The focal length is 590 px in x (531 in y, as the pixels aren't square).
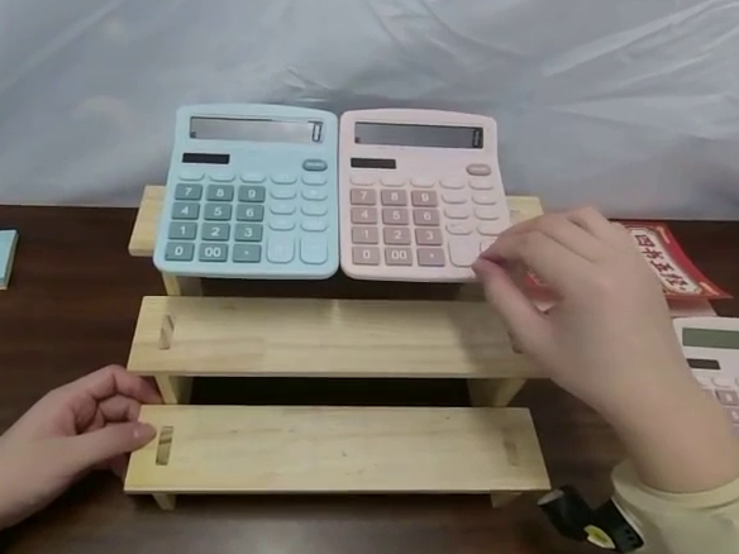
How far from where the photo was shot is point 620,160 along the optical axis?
56.8cm

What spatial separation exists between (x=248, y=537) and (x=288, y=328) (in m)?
0.17

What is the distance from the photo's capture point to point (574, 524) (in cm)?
39.0

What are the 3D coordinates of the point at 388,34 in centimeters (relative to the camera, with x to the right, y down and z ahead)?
(1.5, -20.6, 43.7)

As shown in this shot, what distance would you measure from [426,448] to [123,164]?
1.411ft

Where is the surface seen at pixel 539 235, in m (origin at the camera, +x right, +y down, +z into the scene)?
(0.096, -0.026, 0.340)

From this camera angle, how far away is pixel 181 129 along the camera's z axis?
0.41m

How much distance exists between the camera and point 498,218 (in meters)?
0.41

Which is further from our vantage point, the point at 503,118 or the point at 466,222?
the point at 503,118

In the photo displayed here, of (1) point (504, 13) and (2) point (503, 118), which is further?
(2) point (503, 118)

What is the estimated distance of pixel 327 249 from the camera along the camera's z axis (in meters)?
0.39

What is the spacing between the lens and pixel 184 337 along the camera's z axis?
41.0 cm

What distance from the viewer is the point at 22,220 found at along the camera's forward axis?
60.3 centimetres

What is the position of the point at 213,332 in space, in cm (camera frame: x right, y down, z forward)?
(-11.2, 4.4, 41.4)

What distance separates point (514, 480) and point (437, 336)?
0.12m

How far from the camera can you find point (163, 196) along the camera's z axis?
1.296ft

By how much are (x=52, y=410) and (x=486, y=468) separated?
0.31m

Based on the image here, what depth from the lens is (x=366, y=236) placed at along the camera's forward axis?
0.39m

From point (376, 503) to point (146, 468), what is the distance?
172 mm

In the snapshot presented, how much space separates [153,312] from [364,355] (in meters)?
0.16
